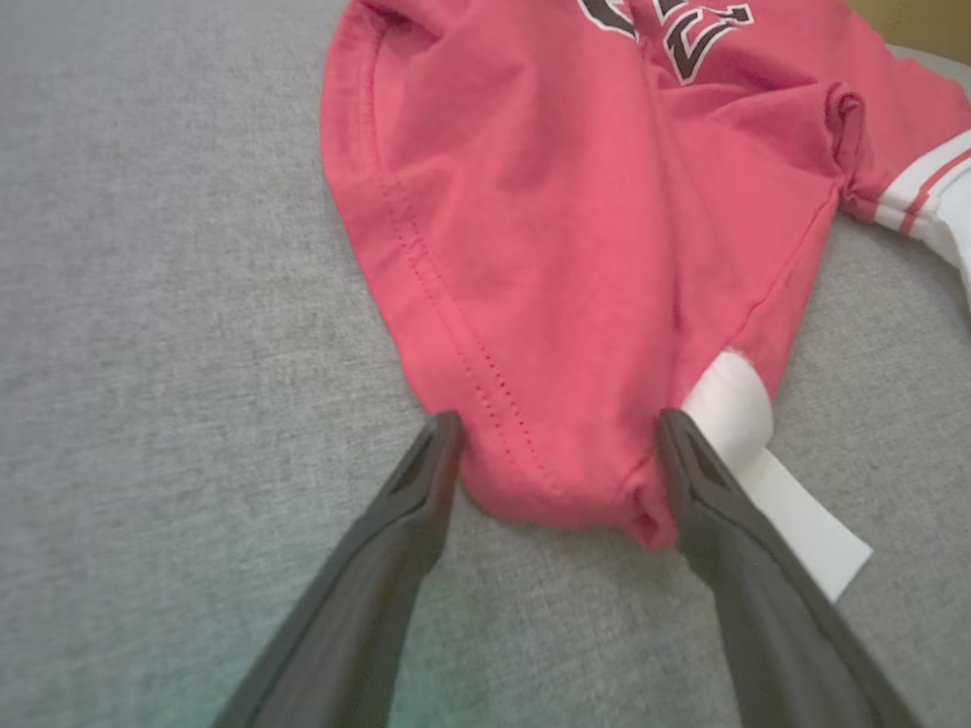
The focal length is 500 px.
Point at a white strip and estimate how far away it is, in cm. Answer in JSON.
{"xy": [725, 405], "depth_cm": 11.1}
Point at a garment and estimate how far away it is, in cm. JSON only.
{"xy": [600, 155], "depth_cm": 14.3}
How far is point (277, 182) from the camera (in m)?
0.14
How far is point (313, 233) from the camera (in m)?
0.13
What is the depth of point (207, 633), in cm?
8.3
